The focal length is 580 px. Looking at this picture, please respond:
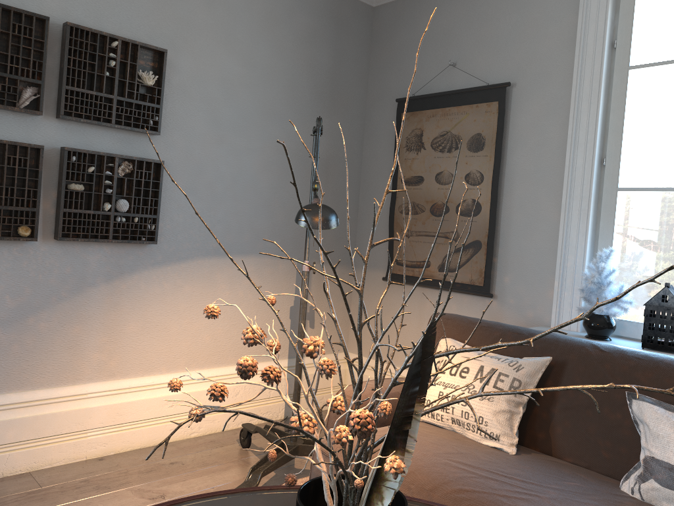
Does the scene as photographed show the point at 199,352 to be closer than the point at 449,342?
No

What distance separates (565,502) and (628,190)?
156cm

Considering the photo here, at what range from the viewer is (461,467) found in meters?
1.88

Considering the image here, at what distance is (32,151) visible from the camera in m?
2.52

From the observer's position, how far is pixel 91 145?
107 inches

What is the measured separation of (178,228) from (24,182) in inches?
30.1

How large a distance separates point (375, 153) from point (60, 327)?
83.8 inches

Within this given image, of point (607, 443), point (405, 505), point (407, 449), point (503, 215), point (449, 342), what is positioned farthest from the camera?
point (503, 215)

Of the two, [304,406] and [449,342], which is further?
[304,406]

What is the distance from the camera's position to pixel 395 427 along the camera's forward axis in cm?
83

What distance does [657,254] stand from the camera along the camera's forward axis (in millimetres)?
2578

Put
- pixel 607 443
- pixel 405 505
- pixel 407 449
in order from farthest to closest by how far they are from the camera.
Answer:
pixel 607 443, pixel 405 505, pixel 407 449

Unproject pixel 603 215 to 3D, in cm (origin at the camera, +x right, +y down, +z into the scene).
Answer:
(126, -16, 275)

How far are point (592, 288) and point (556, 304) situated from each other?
0.75ft

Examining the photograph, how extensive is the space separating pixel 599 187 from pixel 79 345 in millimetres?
2575

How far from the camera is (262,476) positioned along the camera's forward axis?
2.36 m

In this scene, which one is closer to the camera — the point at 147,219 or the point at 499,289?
the point at 147,219

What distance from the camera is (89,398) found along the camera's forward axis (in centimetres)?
277

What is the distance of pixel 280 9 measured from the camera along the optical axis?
11.0 ft

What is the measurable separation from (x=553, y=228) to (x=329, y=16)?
1.88 metres

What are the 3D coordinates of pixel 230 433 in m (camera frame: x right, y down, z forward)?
(-0.59, 1.02, 3.24)

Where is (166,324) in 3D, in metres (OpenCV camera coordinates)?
(-0.89, 0.39, 3.03)

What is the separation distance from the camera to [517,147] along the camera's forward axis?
10.0ft
